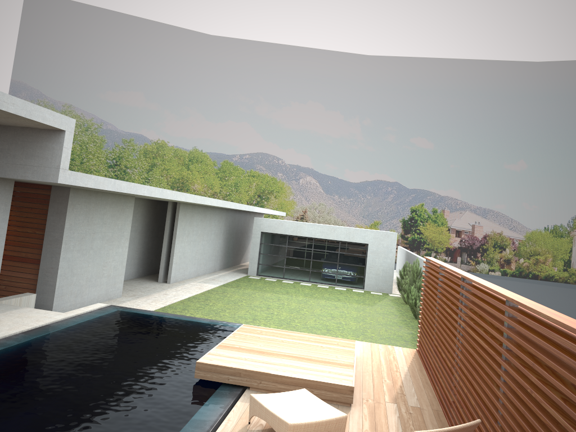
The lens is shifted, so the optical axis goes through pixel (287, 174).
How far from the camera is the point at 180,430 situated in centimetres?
488

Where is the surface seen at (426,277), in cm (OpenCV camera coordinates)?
(247, 184, 886)

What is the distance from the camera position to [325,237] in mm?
23417

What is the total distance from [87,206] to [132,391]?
24.4 feet

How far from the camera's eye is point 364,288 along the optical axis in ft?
75.1

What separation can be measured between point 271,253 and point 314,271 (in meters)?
2.21

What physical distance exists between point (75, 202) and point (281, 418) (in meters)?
8.78

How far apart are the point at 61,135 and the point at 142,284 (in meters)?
9.82

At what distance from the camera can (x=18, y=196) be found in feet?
39.2

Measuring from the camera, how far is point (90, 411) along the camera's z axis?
5088 mm

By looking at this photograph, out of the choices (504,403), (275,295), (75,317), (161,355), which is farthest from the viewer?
(275,295)

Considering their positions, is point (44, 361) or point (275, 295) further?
point (275, 295)

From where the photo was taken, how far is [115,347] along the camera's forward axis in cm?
737

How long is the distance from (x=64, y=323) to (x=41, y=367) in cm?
235

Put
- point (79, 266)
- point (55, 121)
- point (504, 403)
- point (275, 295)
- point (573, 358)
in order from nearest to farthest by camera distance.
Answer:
point (573, 358) < point (504, 403) < point (55, 121) < point (79, 266) < point (275, 295)

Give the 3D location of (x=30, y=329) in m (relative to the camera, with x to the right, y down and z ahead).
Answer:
(-4.10, 2.47, 7.90)

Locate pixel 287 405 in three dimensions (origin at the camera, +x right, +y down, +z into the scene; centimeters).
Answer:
(0, 237, 510)

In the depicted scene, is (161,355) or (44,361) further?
(161,355)

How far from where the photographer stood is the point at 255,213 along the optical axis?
31055 millimetres

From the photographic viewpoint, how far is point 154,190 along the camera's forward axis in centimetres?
1249

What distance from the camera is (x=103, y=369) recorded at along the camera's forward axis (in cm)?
637

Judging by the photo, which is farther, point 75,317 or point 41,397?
point 75,317

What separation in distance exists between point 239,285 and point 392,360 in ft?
40.0
